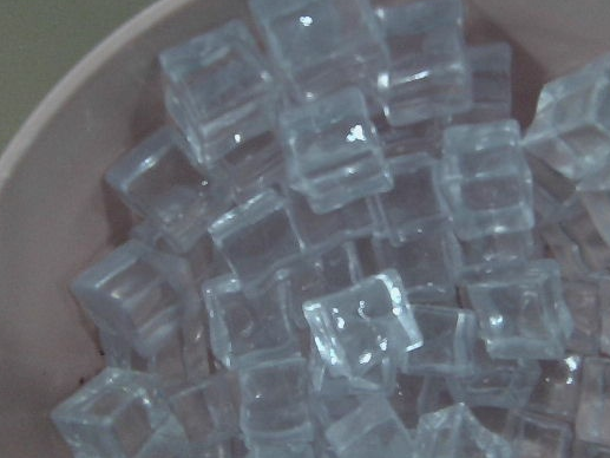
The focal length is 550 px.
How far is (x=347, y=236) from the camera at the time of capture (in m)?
0.153

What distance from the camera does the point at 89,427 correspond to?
0.135 m

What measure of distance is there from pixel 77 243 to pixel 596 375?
153 millimetres

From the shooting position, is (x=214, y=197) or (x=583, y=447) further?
(x=583, y=447)

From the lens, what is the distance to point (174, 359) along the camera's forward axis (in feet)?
0.502

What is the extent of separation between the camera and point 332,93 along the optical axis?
13.0 centimetres

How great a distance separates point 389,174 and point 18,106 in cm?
14.4

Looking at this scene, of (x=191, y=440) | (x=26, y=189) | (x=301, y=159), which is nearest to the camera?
(x=26, y=189)

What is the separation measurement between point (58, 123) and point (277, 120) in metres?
0.048

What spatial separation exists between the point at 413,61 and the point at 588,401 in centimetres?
11.7

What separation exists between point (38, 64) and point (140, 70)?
0.356 ft

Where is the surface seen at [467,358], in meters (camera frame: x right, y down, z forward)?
(0.049, 0.039, 0.165)

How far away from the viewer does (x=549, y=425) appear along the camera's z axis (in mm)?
173

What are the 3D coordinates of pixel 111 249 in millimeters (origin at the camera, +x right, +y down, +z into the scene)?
(-52, 6, 150)

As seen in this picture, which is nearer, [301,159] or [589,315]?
[301,159]

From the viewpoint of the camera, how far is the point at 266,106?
130 millimetres

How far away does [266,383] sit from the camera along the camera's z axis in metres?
0.157

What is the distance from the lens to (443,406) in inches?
6.74

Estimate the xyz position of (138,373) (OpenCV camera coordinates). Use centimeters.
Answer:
(-4.4, 3.8, 14.7)

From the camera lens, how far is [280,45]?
123 mm

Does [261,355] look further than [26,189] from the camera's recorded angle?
Yes

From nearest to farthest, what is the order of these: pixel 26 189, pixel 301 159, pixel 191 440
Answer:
pixel 26 189
pixel 301 159
pixel 191 440

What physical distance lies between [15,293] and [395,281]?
3.61 inches
